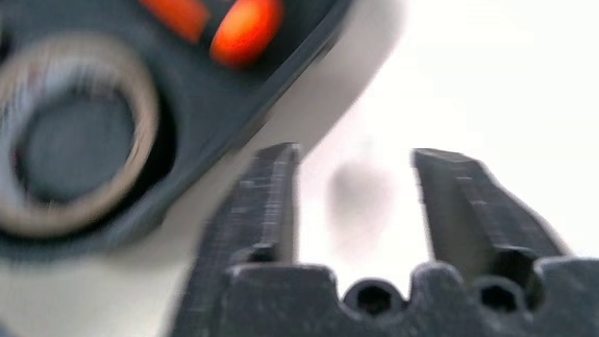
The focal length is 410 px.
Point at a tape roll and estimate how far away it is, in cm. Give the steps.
Position in the image: (72, 148)
Endpoints: (79, 33), (79, 230)
Size in pixels = 230 - 33 = 197 px
True size: about 6.1 cm
Distance from the camera = focal length * true size / size in pixels = 410 * 6.1 / 197 = 12.7 cm
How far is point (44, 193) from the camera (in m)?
0.12
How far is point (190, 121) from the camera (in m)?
0.12
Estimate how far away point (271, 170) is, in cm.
8.4
